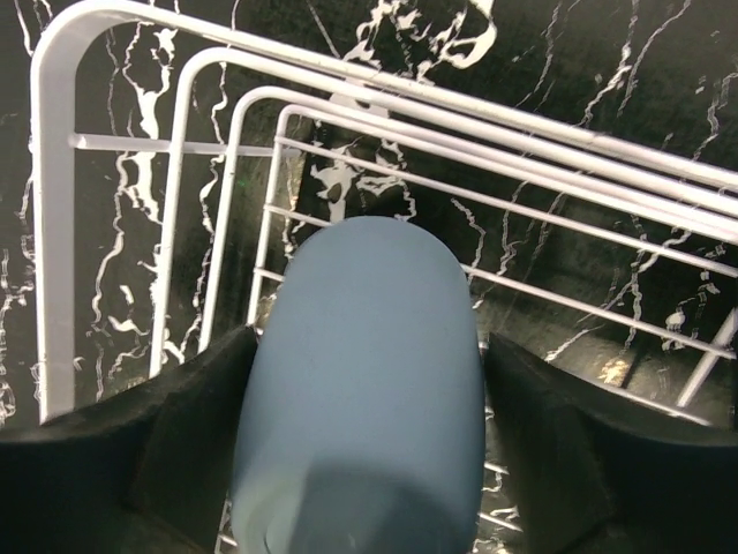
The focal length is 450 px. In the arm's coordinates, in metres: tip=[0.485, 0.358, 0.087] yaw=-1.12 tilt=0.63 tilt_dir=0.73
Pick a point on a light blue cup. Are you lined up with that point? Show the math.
Light blue cup: at (364, 392)
Spot straight below the gripper: (368, 340)
Offset right in the picture ≈ 0.010 m
Offset up in the picture ≈ 0.010 m (as if seen from straight overhead; perspective puts the point's pixel below the landing spot)
Picture right, in the arm's axes = (cos(yaw), sin(yaw)) = (cos(-1.12), sin(-1.12)) = (0.436, -0.900)
Picture up, in the arm's axes = (-sin(yaw), cos(yaw)) = (0.900, 0.436)
Move = offset right · picture right + offset up · picture up = 0.010 · (0.436, -0.900) + 0.010 · (0.900, 0.436) = (0.013, -0.005) m
New position = tip + move = (0.485, 0.358) + (0.013, -0.005) = (0.498, 0.353) m
Length of the move = √(0.013² + (-0.005)²) = 0.014 m
Lined up (within 0.02 m)? 0.014 < 0.02, so yes
